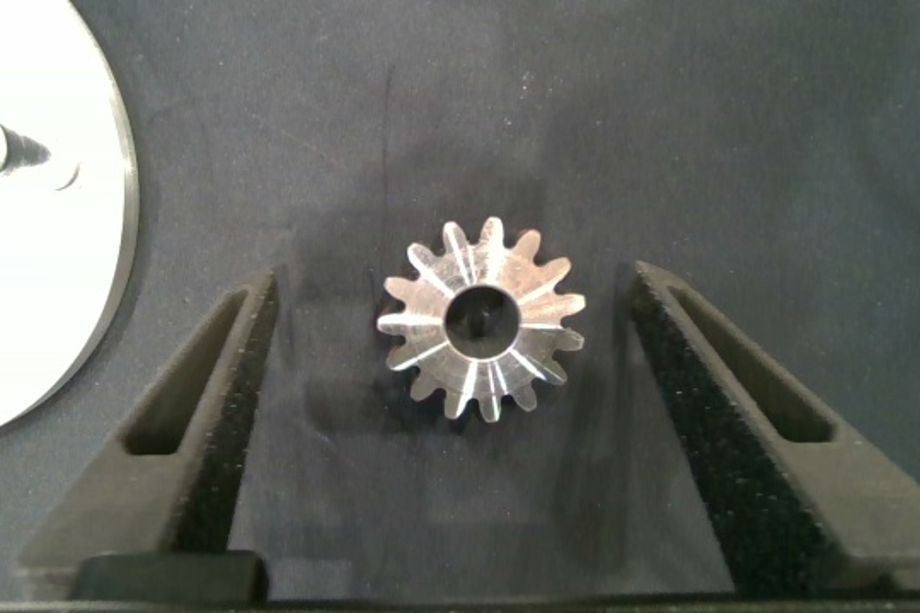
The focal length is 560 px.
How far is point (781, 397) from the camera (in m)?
0.085
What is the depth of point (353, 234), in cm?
13.4
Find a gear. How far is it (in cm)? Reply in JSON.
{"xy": [477, 324], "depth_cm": 11.7}
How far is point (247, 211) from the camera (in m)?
0.134
